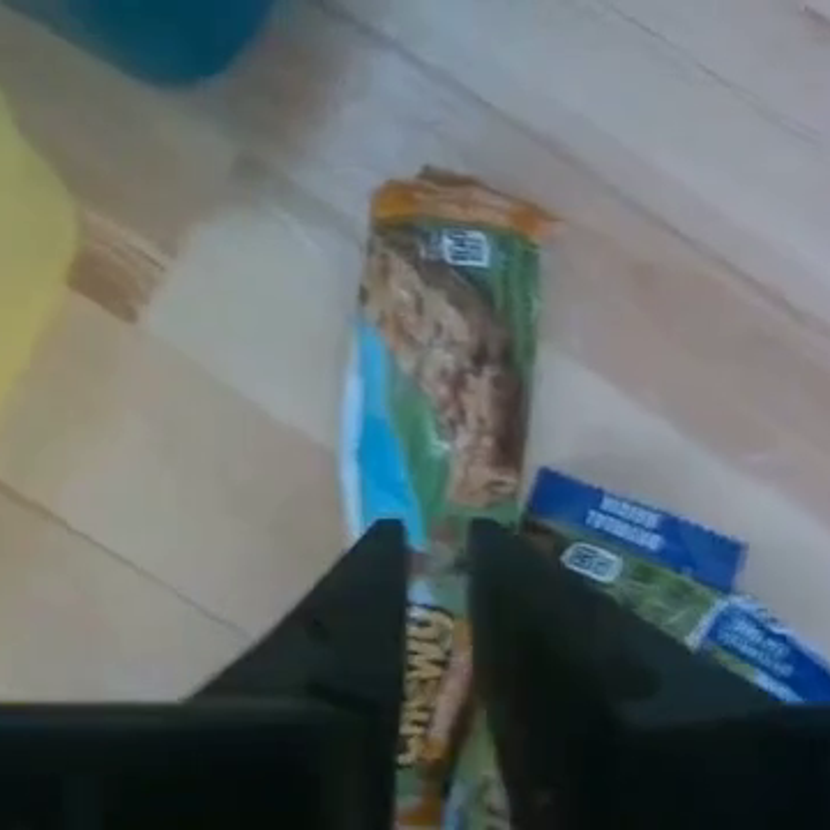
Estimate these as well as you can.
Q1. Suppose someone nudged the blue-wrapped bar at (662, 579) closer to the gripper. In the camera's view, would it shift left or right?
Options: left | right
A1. left

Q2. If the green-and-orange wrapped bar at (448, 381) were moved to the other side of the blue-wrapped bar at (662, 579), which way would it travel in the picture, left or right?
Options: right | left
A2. right

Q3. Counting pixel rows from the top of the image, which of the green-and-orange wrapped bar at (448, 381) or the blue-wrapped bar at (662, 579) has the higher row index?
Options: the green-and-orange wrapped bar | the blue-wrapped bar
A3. the blue-wrapped bar

